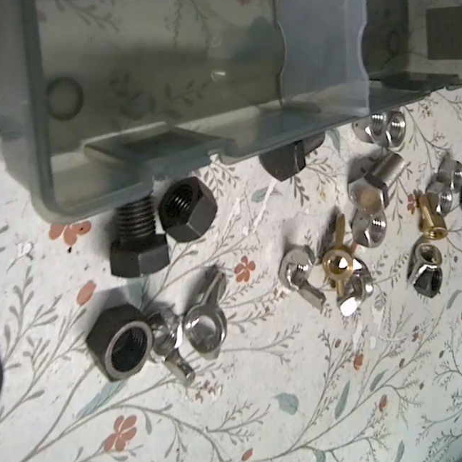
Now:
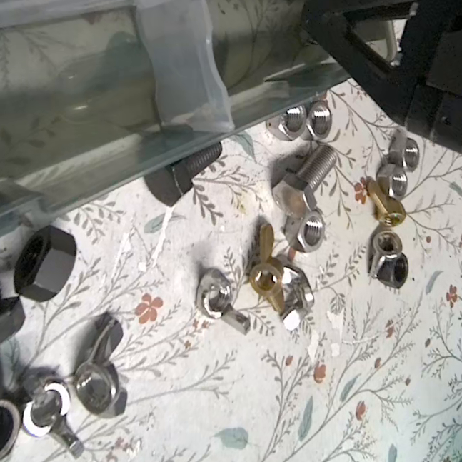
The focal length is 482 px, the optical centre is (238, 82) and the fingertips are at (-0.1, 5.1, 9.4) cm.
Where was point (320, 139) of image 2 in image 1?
[391, 147]
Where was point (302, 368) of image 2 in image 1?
[346, 353]
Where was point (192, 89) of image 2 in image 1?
[328, 73]
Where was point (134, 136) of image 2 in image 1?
[253, 110]
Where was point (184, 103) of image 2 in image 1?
[311, 86]
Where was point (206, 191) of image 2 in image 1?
[300, 174]
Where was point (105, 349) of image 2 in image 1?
[216, 296]
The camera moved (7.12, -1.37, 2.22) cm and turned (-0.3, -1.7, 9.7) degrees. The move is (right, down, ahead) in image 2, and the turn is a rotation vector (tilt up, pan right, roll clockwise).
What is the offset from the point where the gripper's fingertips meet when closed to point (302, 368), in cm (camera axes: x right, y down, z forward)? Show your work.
In image 1: (346, 353)
Lens distortion: small
Corrected for the turn = (346, 353) rotated by (0.3, 1.7, -9.7) degrees = (405, 329)
Disparity in x = 405 − 302 = 103 px
Pixels from centre = 405 − 238 = 167 px
Depth = (focal length × move right − pixels from centre × move ahead) ÷ disparity = (482 × 7.12 − 167 × 2.22) ÷ 103 = (3431.84 − 370.74) ÷ 103 = 3061.1 ÷ 103 = 29.7 cm
Right of the camera ≈ 3.9 cm
Down from the camera ≈ 16.5 cm
From the fingertips = (right, down, depth) − fingertips = (3.9, 16.5, 29.7) − (-0.1, 5.1, 9.4) = (4.0, 11.4, 20.3) cm
Between the fingers? no
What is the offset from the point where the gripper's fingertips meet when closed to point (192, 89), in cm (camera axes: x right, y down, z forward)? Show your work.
In image 1: (328, 73)
Lens distortion: small
Corrected for the turn = (328, 73) rotated by (0.3, 1.7, -9.7) degrees = (340, 54)
Disparity in x = 340 − 192 = 148 px
Pixels from centre = 340 − 238 = 102 px
Depth = (focal length × move right − pixels from centre × move ahead) ÷ disparity = (482 × 7.12 − 102 × 2.22) ÷ 148 = (3431.84 − 226.44) ÷ 148 = 3205.4 ÷ 148 = 21.7 cm
Right of the camera = (x − centre x) × depth ÷ focal length = (192 − 238) × 21.7 ÷ 482 = -2.1 cm
Down from the camera = (y − centre y) × depth ÷ focal length = (89 − 82) × 21.7 ÷ 482 = 0.3 cm
From the fingertips = (right, down, depth) − fingertips = (-2.1, 0.3, 21.7) − (-0.1, 5.1, 9.4) = (-2.0, -4.8, 12.3) cm
Between the fingers? no
